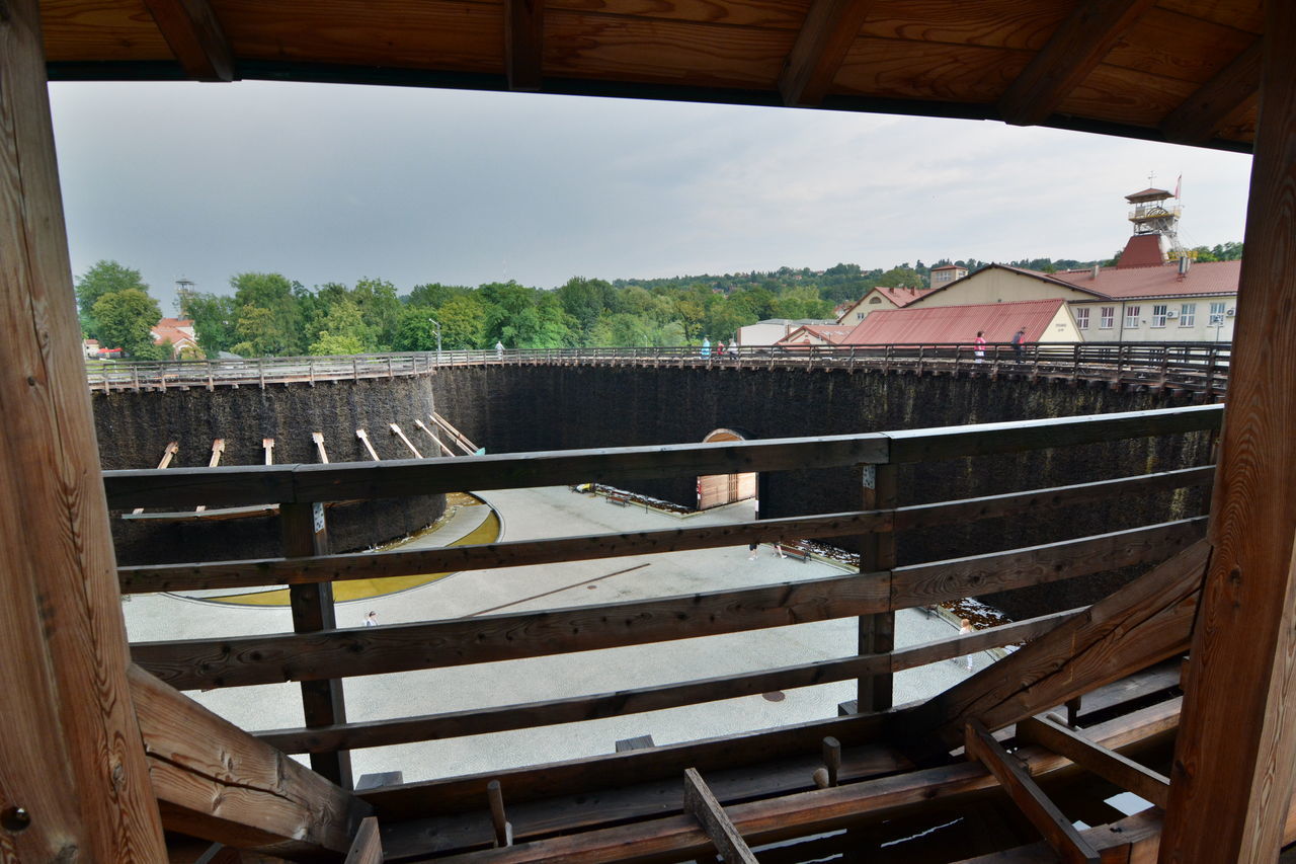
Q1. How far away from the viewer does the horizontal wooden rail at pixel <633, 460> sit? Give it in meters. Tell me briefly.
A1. 2.06 m.

